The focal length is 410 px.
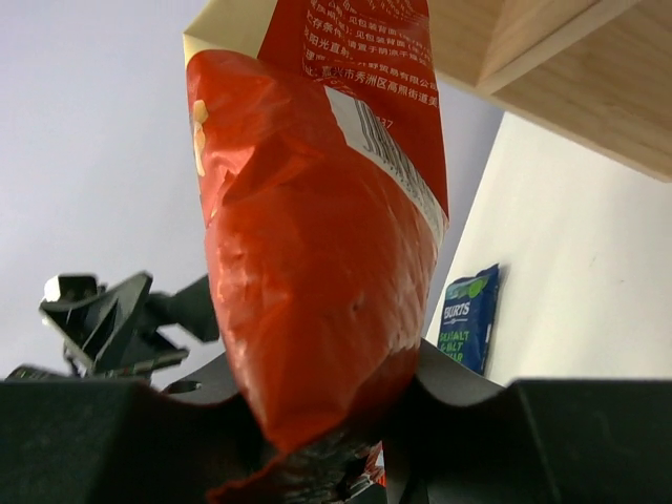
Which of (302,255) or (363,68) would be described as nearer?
(302,255)

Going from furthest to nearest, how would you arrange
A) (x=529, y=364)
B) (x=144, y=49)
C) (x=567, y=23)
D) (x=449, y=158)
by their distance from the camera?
(x=449, y=158) > (x=144, y=49) > (x=529, y=364) > (x=567, y=23)

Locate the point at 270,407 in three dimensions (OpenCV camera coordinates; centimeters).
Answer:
(-0.9, 2.0, 5.5)

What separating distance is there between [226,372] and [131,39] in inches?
31.38

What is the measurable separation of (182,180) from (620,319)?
0.667 meters

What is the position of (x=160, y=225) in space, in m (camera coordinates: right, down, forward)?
(-0.317, -0.055, 0.721)

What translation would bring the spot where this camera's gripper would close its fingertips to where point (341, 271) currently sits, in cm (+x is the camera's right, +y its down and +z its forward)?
(0.2, -1.7, -7.8)

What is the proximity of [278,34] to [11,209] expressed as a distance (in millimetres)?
792

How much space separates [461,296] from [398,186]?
1.870ft

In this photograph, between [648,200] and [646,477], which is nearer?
[646,477]

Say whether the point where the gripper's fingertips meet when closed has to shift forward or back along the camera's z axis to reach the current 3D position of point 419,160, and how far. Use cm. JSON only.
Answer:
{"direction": "back", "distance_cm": 3.7}

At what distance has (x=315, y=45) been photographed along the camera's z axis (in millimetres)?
108

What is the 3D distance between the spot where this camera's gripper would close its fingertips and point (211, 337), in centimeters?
30.6

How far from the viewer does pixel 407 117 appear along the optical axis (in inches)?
4.51

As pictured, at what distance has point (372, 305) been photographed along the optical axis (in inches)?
2.86

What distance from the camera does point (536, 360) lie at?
0.470 m

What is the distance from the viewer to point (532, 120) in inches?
14.02

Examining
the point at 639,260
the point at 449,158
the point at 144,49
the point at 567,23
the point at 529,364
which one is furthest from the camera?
the point at 449,158

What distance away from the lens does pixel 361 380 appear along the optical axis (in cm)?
6.7

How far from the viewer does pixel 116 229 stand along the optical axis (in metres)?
0.710

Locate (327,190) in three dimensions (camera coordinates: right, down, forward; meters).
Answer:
(-0.002, -0.012, 0.078)

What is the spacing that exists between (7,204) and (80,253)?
0.455 ft

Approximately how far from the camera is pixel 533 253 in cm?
54.1

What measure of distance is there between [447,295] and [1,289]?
0.754 meters

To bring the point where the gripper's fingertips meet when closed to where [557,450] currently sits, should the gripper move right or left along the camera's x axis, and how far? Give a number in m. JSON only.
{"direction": "right", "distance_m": 0.018}

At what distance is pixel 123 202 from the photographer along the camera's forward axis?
2.326 feet

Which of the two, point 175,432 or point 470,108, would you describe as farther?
point 470,108
